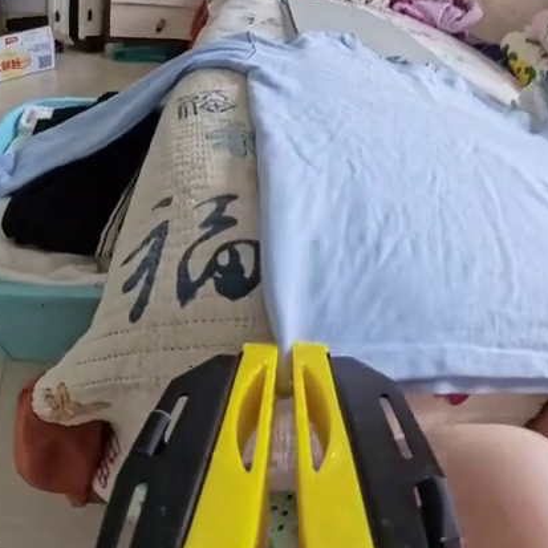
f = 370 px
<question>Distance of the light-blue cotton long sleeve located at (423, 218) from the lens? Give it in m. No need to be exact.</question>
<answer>0.29 m, roughly.</answer>
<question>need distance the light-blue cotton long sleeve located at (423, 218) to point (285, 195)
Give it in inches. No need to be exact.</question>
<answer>About 5 in.</answer>
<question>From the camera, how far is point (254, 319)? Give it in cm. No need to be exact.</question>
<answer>Looks like 20 cm.</answer>
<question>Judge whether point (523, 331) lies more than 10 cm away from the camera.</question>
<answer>Yes.</answer>
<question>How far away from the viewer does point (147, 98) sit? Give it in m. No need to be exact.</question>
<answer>Somewhere near 0.53 m.</answer>
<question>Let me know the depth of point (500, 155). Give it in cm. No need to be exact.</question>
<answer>About 49 cm.</answer>
